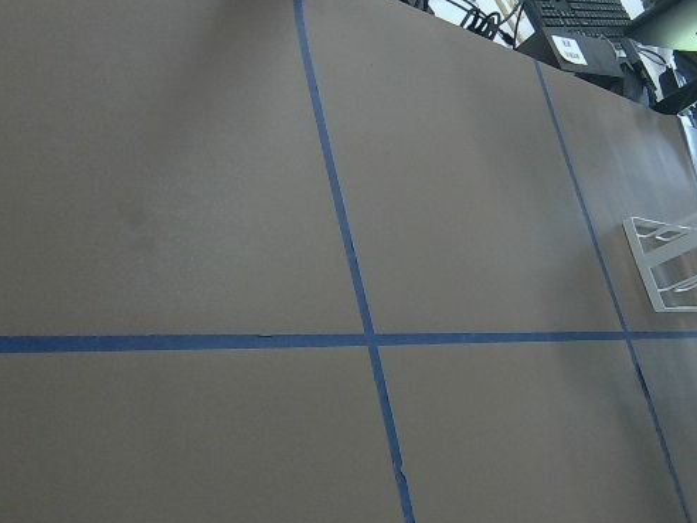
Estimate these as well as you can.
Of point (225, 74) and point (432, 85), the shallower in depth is point (225, 74).
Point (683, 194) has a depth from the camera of 41.0 in.
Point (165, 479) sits 15.2 in from the camera.
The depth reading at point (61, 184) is 16.8 in.
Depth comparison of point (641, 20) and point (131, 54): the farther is point (641, 20).
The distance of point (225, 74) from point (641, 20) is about 31.5 in.
